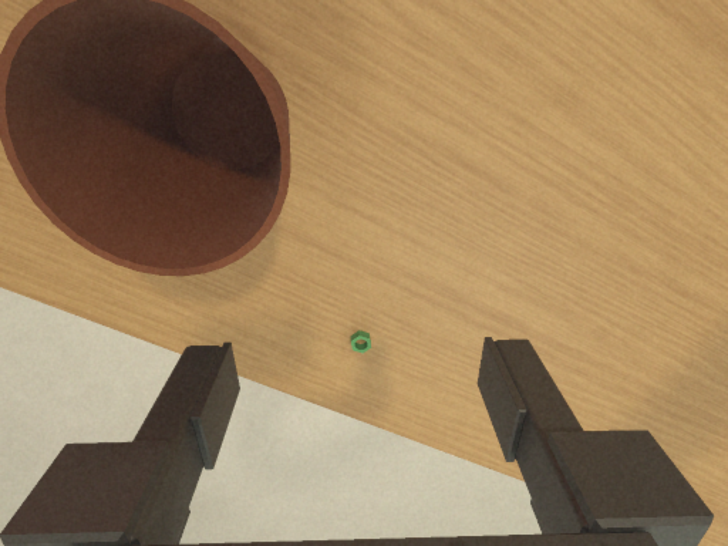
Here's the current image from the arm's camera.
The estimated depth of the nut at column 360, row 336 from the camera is 273 mm.
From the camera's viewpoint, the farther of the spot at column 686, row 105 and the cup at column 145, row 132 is the spot at column 686, row 105.
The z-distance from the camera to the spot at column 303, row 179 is 232 mm.
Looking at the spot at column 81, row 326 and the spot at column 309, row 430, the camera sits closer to the spot at column 81, row 326.
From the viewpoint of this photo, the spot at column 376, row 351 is 288 mm away.
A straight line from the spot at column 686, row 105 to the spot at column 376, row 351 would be 227 mm long.
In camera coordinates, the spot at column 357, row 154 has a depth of 226 mm.
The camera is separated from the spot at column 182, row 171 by 203 mm.
